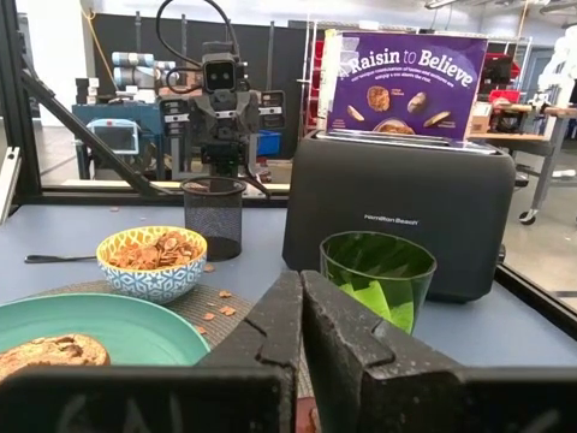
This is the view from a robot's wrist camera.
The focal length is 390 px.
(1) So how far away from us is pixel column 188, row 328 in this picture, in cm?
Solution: 31.7 centimeters
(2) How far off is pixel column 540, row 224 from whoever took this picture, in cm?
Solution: 328.7 centimeters
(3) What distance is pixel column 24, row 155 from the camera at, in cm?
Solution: 65.2 centimeters
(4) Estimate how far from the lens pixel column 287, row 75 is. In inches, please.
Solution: 171.7 inches
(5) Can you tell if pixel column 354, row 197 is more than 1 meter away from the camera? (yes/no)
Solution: No
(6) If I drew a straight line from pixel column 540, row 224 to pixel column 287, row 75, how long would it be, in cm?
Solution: 285.6 centimeters
